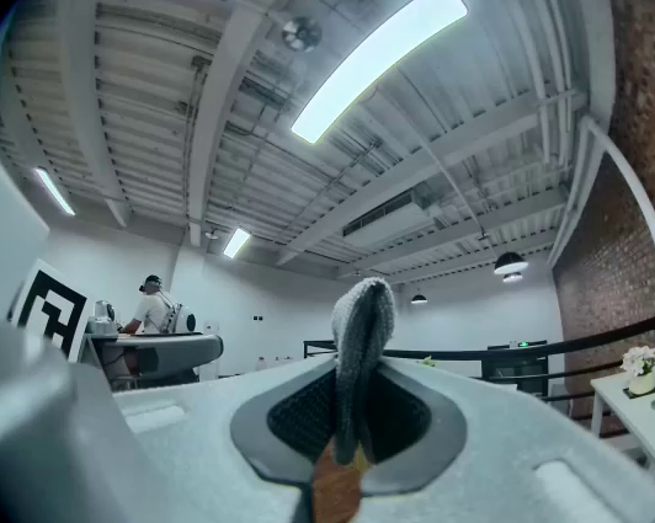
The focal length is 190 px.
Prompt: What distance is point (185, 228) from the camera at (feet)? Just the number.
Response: 11.6

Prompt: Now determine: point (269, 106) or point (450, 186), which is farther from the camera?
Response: point (450, 186)

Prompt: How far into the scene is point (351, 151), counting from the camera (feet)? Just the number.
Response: 6.1

